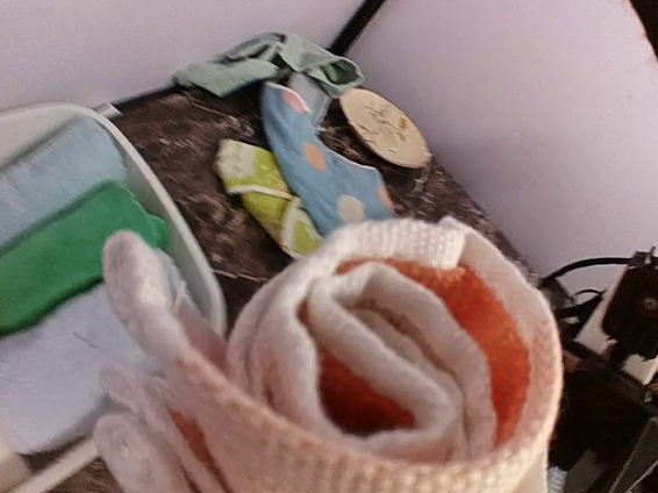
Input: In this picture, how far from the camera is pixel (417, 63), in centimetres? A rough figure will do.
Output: About 79 cm from the camera.
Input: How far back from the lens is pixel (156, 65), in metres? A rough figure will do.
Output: That's 0.45 m.
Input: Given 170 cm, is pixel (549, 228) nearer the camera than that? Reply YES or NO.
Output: YES
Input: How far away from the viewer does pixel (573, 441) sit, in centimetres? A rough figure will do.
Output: I'd estimate 17 cm.
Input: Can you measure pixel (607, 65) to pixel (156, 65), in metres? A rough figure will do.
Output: They're about 0.77 m apart.
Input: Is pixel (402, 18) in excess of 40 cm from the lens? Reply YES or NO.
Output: YES
